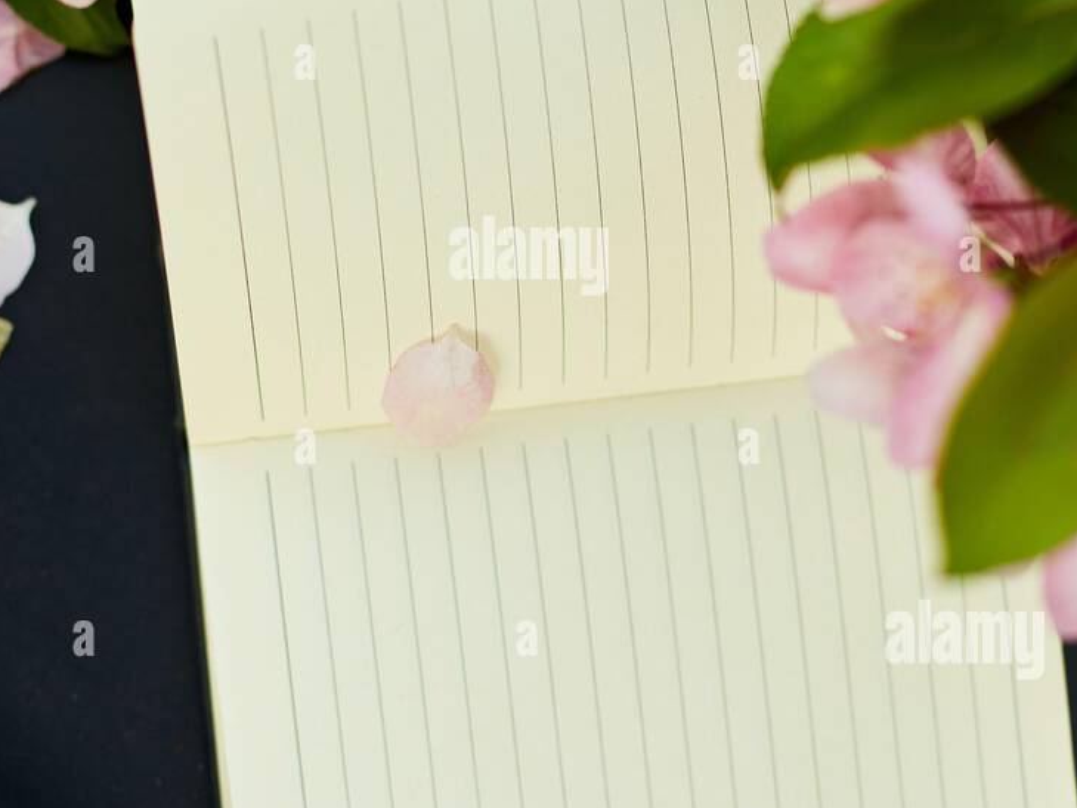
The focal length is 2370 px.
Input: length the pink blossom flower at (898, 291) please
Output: 0.039 m
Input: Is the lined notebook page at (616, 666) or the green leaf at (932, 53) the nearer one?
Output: the green leaf
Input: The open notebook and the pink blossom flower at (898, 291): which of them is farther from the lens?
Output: the open notebook
